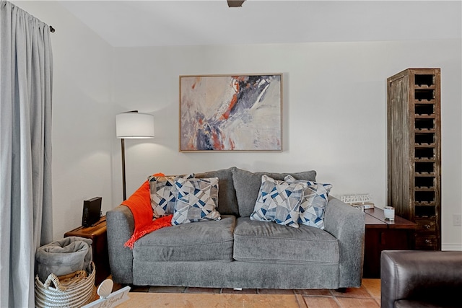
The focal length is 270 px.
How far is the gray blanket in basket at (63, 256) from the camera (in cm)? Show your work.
Edge pixels: (35, 264), (92, 252)
Physical size ≈ 37.5 cm
Size in pixels = sqrt((92 - 35)^2 + (264 - 252)^2) = 58 px
Distance = focal length * physical size / size in pixels = 270 * 37.5 / 58 = 174.6 cm
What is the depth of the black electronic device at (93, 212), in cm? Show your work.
Edge pixels: (92, 198), (91, 226)
Physical size ≈ 24.7 cm
Size in pixels = sqrt((92 - 91)^2 + (226 - 198)^2) = 28 px
Distance = focal length * physical size / size in pixels = 270 * 24.7 / 28 = 238.2 cm
